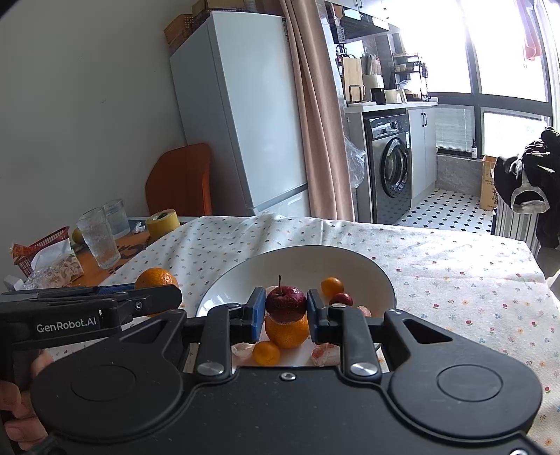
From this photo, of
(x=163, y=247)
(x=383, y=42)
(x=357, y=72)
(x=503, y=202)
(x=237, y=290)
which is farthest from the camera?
(x=383, y=42)

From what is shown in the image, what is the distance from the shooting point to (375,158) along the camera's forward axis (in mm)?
1542

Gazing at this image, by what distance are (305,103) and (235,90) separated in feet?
1.131

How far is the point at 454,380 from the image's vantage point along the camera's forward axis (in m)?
0.045

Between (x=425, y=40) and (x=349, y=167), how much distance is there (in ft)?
6.267

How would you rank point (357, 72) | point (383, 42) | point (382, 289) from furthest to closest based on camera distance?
point (383, 42), point (357, 72), point (382, 289)

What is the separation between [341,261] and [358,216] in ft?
4.591

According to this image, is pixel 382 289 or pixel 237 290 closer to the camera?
pixel 382 289

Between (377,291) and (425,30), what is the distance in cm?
285.1

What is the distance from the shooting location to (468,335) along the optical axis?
0.200m

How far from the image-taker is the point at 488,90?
1.602m

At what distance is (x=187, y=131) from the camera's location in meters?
1.247

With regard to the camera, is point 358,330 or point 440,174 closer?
point 358,330

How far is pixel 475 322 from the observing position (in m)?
0.208

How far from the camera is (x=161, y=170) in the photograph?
1.216 m

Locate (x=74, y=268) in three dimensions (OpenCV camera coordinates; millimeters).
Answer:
(-487, 86, 444)

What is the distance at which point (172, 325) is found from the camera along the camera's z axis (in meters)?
0.078

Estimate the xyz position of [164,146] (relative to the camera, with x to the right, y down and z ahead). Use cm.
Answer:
(-66.9, -45.8, 124.9)

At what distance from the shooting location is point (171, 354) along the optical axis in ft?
0.219

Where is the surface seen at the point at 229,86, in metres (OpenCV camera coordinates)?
(-0.223, -0.554, 0.873)

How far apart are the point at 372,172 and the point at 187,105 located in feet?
3.778

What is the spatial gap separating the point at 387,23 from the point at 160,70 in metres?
1.837

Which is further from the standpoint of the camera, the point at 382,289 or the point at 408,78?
the point at 408,78
